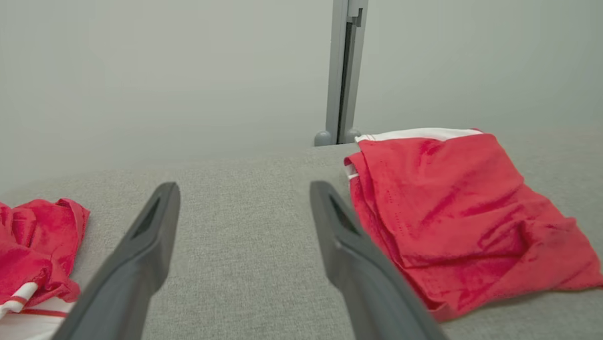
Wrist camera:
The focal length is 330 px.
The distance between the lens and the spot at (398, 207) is 260 millimetres.
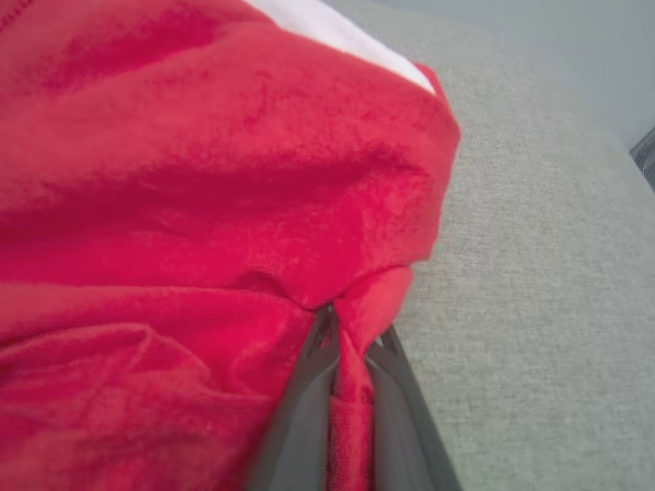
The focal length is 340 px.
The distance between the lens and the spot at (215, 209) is 94 millimetres.
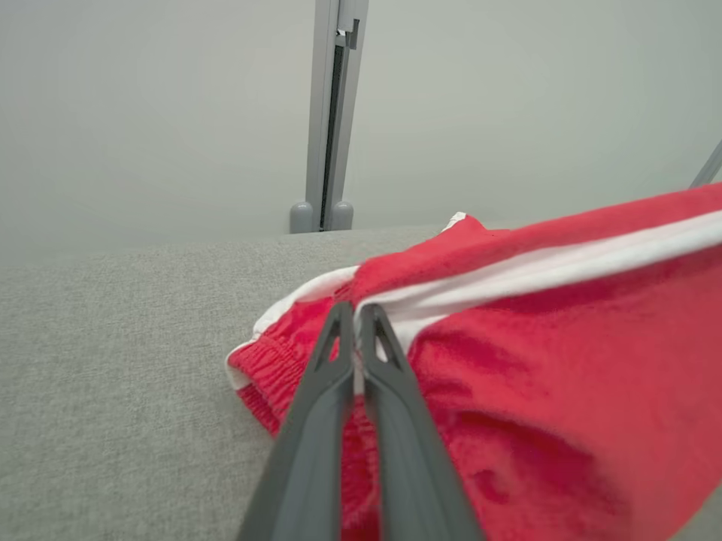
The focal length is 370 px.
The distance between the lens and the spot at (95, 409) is 153 millimetres.
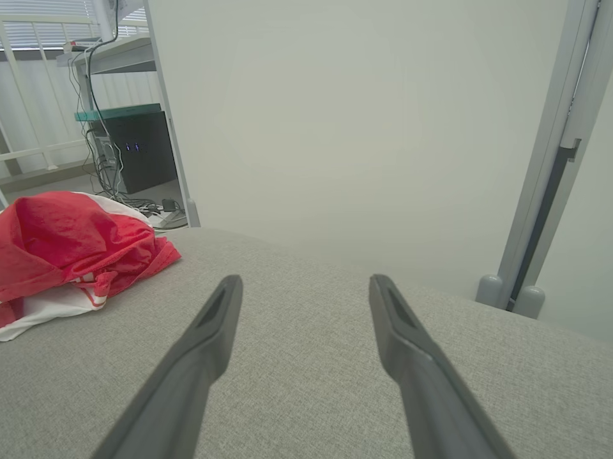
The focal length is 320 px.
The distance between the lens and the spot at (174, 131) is 1027 millimetres.
